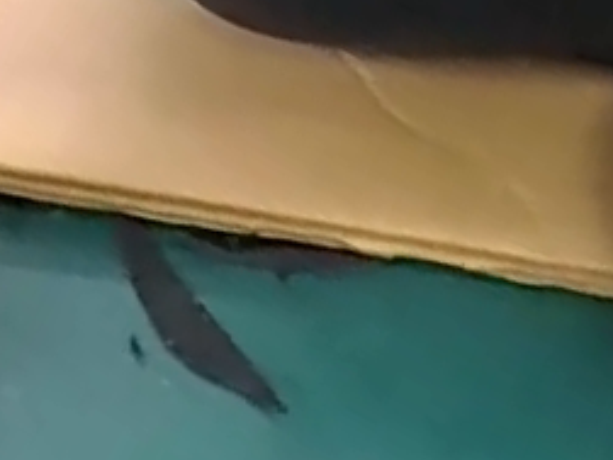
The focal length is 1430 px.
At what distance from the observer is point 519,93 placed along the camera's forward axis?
0.40 m

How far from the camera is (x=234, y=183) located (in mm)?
392

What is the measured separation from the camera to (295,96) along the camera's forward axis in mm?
406

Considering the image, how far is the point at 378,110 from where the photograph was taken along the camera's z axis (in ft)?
1.31

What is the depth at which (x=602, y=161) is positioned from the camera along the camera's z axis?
0.38 m

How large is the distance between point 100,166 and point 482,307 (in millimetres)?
111

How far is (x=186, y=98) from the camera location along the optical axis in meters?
0.41

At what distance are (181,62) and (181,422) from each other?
120mm

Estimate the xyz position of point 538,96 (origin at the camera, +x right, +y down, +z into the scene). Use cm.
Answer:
(6.4, -3.7, 39.5)

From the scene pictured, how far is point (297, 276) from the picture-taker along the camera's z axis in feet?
1.24

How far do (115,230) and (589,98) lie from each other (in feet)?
0.44

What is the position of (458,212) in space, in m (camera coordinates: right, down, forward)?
(0.040, -0.004, 0.376)

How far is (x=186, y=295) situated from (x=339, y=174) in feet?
0.18

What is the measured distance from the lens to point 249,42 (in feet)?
1.37

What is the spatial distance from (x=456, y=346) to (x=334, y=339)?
31 millimetres

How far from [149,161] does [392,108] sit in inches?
2.72

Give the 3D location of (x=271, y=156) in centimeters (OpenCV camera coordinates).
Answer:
(-1.0, -2.0, 39.6)

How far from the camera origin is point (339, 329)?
367 mm
